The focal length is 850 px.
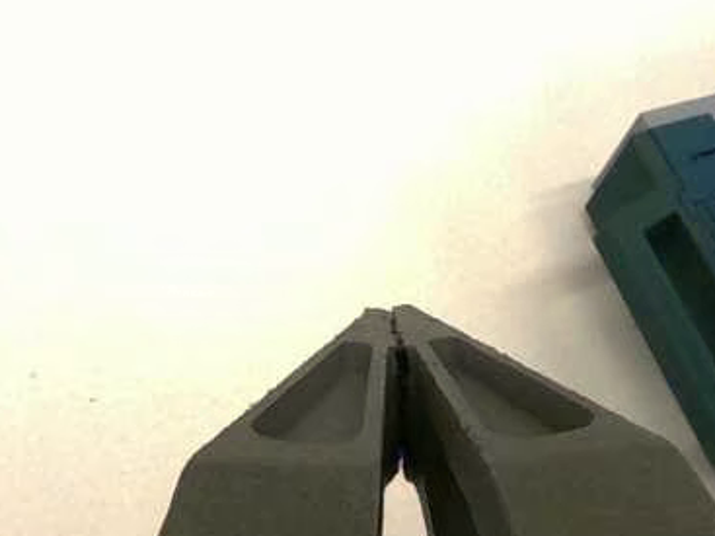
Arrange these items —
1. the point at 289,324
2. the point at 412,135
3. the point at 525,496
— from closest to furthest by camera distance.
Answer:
the point at 525,496 < the point at 289,324 < the point at 412,135

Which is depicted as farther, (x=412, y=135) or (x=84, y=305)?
(x=412, y=135)

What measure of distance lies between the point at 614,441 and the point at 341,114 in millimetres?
434

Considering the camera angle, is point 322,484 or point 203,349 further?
point 203,349

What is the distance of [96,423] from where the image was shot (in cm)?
41.9

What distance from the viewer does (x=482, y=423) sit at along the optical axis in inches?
3.78

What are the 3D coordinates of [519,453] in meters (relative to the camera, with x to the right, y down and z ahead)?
(0.016, 0.019, 0.088)

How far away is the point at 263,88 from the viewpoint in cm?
51.0

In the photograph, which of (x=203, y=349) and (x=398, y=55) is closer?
(x=203, y=349)

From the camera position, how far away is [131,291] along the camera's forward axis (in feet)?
1.472

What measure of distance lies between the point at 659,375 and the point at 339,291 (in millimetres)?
176

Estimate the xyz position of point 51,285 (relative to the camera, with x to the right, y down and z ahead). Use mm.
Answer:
(-162, 9, 445)

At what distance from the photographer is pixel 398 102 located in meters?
0.516

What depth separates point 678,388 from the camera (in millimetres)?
434

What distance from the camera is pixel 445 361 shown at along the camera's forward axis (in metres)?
0.117

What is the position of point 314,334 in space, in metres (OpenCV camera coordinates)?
(-0.023, 0.034, 0.450)

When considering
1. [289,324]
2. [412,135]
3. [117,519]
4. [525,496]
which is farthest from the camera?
[412,135]

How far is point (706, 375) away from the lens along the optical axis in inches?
14.75

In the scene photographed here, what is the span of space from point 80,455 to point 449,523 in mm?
333

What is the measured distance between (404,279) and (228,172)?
4.65 inches

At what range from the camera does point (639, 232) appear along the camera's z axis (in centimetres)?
40.3

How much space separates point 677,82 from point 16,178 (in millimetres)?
413

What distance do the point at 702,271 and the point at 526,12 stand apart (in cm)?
23.8
